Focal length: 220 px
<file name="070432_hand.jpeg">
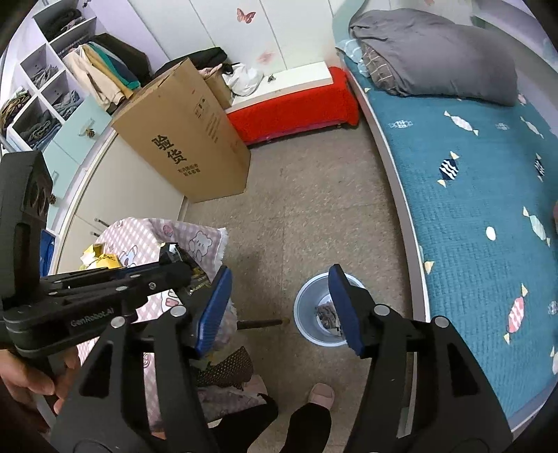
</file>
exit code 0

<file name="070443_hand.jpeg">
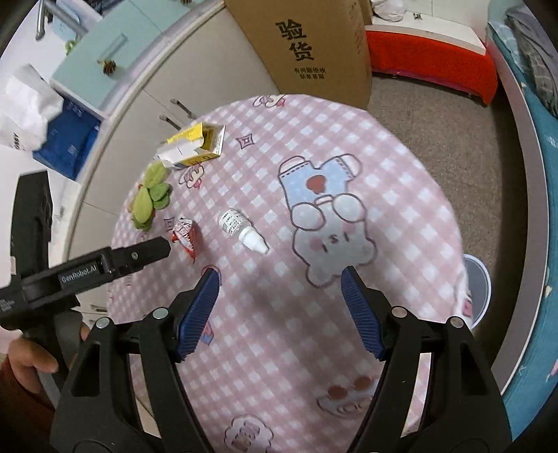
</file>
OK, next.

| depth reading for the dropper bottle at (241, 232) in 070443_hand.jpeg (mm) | 205 |
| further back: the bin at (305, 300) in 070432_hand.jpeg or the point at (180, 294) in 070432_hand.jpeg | bin at (305, 300) in 070432_hand.jpeg |
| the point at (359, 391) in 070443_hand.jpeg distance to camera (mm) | 133 |
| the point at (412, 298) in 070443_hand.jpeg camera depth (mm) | 145 |
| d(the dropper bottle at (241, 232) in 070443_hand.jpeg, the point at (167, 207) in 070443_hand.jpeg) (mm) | 161 |
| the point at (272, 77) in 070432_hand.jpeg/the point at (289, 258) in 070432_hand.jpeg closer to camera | point at (289, 258) in 070432_hand.jpeg |
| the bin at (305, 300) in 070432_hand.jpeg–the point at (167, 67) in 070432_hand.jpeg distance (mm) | 1520 |
